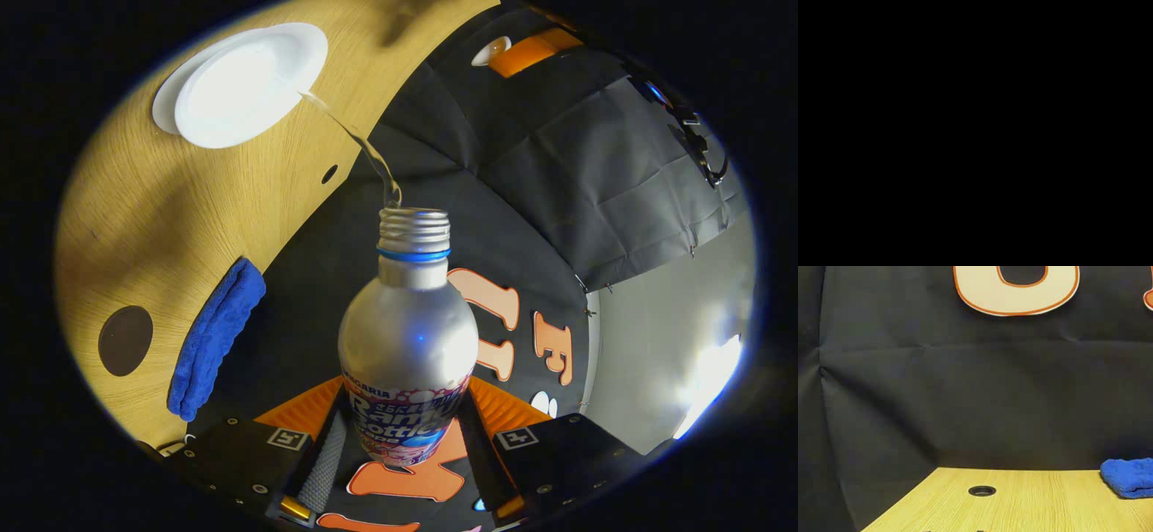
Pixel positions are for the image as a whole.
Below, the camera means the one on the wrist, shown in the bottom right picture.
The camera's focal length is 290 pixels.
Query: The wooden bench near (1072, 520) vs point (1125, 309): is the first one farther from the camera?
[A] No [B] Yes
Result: A
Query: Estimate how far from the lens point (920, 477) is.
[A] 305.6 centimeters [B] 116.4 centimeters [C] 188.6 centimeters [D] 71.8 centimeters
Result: D
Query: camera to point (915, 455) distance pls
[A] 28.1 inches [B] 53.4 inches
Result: A
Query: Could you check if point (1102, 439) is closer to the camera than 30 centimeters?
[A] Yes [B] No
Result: B
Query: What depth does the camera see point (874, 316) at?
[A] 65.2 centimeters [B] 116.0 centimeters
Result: A
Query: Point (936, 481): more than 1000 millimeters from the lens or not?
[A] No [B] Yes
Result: A
